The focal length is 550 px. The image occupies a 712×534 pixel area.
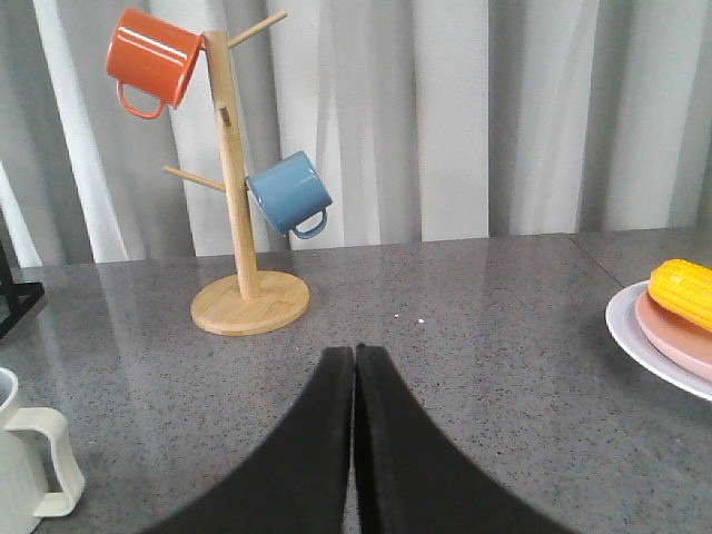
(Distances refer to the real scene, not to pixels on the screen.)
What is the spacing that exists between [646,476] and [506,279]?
30.1 centimetres

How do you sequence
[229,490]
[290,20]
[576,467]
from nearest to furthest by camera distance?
[229,490], [576,467], [290,20]

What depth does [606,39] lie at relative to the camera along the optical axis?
0.690m

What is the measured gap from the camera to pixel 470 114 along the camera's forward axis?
70.8 cm

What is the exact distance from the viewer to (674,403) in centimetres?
44.5

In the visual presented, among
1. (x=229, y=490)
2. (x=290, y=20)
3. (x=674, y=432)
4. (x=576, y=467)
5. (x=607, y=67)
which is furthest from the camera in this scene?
(x=607, y=67)

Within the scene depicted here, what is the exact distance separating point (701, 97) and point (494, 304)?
0.406 metres

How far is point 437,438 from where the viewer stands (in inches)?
3.10

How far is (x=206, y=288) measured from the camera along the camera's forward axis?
642 mm

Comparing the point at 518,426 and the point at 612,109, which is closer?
the point at 518,426

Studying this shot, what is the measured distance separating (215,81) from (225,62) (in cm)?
2.0

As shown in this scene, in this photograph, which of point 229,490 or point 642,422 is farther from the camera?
point 642,422

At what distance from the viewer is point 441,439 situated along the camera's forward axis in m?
0.079

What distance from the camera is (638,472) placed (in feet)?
1.255

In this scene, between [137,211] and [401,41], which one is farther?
[137,211]

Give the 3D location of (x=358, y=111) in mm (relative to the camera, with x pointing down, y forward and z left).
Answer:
(-181, 698, -8)

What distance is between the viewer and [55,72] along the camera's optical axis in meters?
0.643

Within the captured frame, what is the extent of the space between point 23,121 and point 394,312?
52.9 centimetres

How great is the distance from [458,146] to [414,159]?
6.3 centimetres

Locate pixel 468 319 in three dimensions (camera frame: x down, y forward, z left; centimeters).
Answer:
(6.9, 57.6, -12.2)

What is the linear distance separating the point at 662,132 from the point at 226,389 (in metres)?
0.631

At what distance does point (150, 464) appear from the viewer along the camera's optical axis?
1.345ft

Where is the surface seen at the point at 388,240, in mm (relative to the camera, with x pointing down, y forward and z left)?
(-19, 785, -52)
